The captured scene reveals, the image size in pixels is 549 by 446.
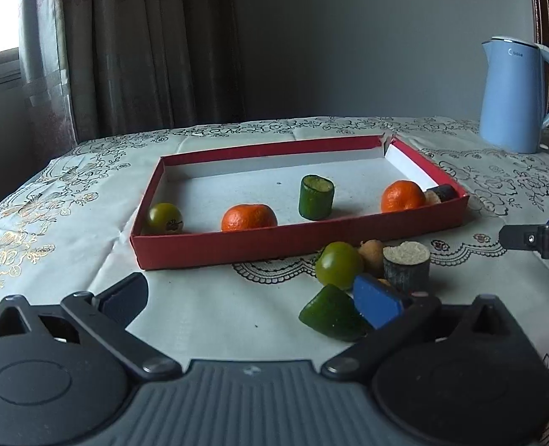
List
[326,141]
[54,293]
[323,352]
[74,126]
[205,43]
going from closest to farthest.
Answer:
[323,352] < [54,293] < [326,141] < [74,126] < [205,43]

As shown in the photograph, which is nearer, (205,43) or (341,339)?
(341,339)

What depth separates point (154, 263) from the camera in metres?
0.236

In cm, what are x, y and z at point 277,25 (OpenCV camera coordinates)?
(2.4, -81.1, 110.6)

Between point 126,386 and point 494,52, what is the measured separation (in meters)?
0.725

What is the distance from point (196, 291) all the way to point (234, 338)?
54 mm

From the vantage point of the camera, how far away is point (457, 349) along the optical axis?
2.46 inches

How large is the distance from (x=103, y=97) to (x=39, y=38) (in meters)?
0.251

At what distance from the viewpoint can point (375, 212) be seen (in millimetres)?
311

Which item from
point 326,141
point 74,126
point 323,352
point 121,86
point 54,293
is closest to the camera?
point 323,352

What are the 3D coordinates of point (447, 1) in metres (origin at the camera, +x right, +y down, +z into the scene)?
(0.662, -0.784, 0.800)

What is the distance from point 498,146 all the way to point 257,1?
43.21 inches

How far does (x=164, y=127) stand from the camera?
90.0 centimetres

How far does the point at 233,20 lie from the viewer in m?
1.136

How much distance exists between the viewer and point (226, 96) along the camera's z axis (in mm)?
1259

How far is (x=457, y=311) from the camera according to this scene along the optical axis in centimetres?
8.8

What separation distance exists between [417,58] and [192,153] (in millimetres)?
1009

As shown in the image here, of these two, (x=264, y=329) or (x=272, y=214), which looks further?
(x=272, y=214)

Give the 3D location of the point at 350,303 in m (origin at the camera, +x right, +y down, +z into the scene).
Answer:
(0.046, 0.049, 0.183)

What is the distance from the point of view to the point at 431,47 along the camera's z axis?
0.915 meters

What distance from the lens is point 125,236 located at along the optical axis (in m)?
0.285

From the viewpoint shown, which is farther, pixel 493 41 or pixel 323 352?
pixel 493 41

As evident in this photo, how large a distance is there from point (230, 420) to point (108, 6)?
856 millimetres
